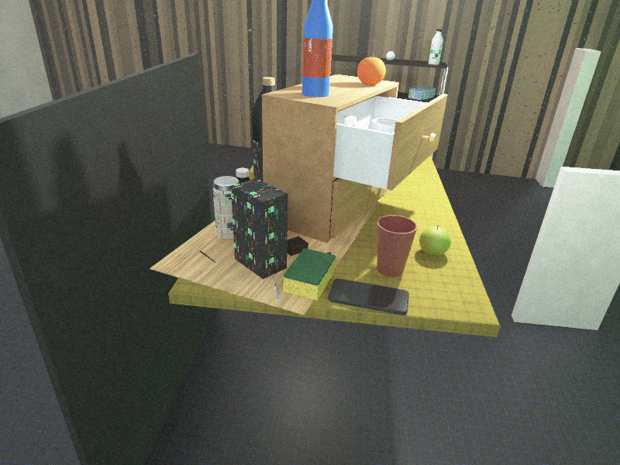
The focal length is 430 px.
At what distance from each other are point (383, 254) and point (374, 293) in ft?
0.288

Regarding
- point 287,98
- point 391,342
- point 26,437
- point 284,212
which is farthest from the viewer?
point 391,342

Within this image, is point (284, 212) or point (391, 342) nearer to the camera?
point (284, 212)

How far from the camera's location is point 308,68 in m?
0.908

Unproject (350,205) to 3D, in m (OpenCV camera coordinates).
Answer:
(0.097, -0.064, 1.038)

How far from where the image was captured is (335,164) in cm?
92.4

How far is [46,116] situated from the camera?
0.855 metres

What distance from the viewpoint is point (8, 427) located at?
5.134 feet

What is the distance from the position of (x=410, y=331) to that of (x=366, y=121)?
1272 mm

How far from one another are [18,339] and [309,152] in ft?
5.851

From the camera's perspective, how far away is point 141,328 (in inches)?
53.21

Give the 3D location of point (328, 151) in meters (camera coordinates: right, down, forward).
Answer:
(0.038, -0.169, 0.904)

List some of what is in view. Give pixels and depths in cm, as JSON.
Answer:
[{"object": "phone", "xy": [370, 296], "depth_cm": 82.1}, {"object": "jar", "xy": [223, 206], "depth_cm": 95.2}, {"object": "sponge", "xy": [309, 273], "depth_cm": 81.8}, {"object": "cup", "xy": [394, 243], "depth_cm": 84.8}]

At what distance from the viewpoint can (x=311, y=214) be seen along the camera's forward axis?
99.2cm

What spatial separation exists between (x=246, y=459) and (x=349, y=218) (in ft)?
3.201

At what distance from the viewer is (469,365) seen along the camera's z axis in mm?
1917

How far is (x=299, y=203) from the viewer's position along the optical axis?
3.273 ft

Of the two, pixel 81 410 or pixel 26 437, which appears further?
pixel 26 437
